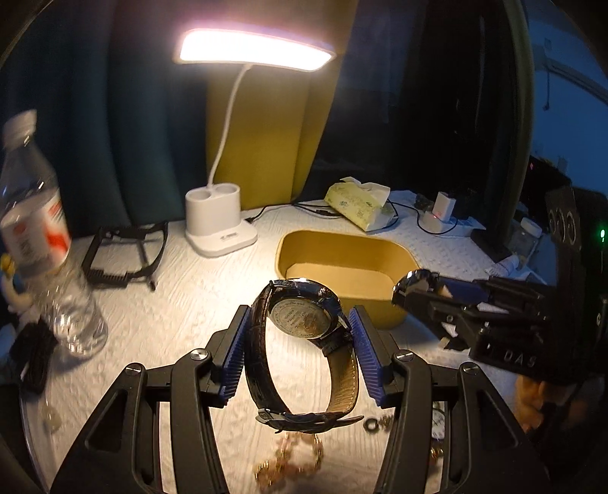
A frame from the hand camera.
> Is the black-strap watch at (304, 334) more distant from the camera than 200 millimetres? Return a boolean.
False
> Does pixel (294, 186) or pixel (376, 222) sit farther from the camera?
The farther one is pixel (294, 186).
